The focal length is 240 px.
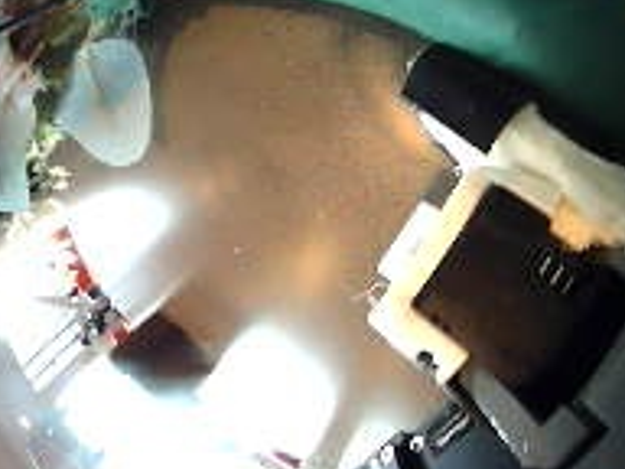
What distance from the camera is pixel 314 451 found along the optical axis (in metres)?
0.274

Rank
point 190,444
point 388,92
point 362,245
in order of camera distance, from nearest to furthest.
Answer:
point 388,92, point 362,245, point 190,444

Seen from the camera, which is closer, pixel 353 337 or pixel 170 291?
pixel 353 337

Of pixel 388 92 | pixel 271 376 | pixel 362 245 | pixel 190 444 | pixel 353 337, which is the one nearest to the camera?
pixel 388 92

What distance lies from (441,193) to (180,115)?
0.390ft

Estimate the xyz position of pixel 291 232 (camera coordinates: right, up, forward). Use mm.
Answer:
(-9, 1, 105)

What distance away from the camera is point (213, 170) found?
11.2 centimetres

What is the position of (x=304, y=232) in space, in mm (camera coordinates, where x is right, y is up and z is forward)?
(-3, 1, 102)

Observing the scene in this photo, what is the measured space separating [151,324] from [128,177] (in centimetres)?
18.4

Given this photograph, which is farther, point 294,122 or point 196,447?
point 196,447

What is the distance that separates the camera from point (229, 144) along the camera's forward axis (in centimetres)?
10.0

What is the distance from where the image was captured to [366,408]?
0.145 meters

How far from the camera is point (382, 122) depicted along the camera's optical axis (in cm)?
6.8

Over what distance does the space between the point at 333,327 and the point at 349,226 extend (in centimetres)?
5.9

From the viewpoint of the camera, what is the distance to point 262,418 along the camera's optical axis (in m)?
0.293

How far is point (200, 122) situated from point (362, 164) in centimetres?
7.7

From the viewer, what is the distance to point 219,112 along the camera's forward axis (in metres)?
0.095

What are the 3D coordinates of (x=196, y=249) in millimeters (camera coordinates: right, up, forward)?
(-74, -8, 149)

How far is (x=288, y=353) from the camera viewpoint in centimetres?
15.6

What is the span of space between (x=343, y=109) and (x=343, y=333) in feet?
0.331

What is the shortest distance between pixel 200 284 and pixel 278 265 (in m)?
0.087

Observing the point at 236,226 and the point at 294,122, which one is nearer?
the point at 294,122

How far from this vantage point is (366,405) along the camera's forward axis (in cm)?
14.2
